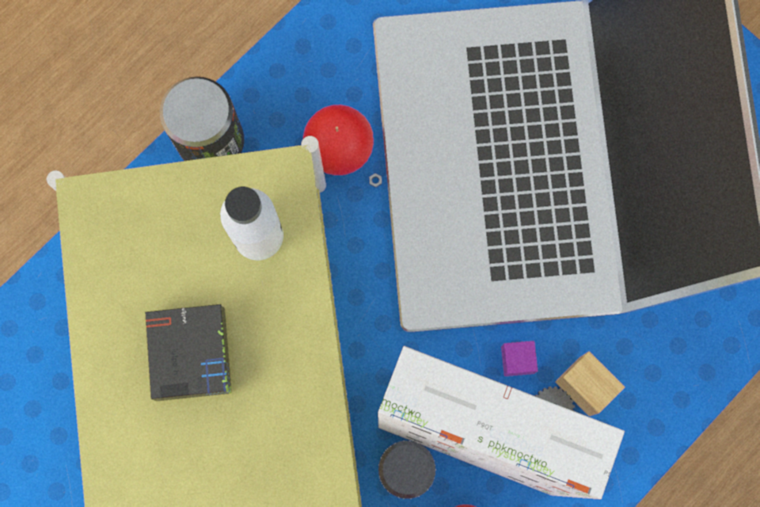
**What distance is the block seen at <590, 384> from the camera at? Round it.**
about 118 cm

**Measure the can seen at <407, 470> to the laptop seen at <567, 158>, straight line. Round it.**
about 40 cm

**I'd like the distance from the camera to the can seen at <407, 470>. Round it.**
about 108 cm

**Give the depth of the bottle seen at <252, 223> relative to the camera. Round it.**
about 99 cm

